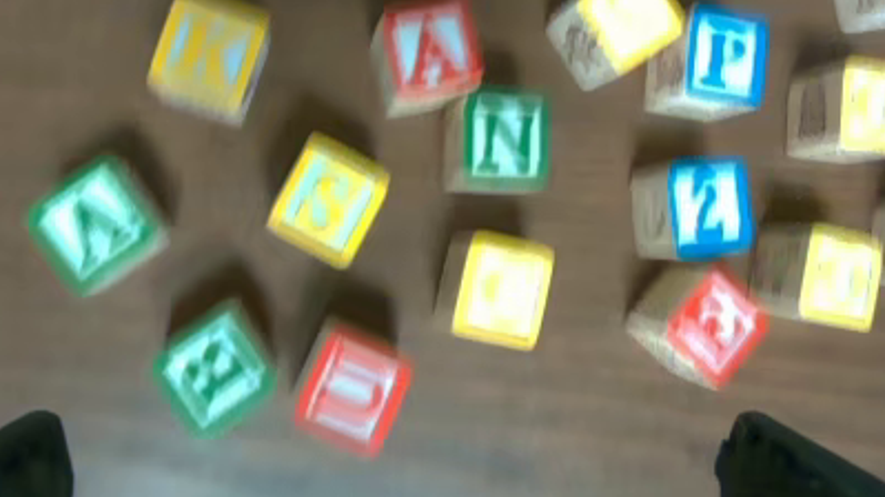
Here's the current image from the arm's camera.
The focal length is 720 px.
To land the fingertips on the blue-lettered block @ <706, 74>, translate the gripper 0.113 meters to the right, 0.000 meters up and 0.177 meters forward.
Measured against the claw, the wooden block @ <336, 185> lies left.
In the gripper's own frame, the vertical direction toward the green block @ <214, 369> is down.
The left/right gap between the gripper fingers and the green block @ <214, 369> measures 0.054 meters to the left.
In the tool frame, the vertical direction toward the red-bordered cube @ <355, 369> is down.
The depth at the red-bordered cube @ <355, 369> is 0.231 meters.
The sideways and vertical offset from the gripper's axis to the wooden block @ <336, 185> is 0.017 meters to the left and 0.026 meters down.
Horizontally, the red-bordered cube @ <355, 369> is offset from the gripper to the left.
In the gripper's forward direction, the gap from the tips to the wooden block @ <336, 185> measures 0.141 meters.
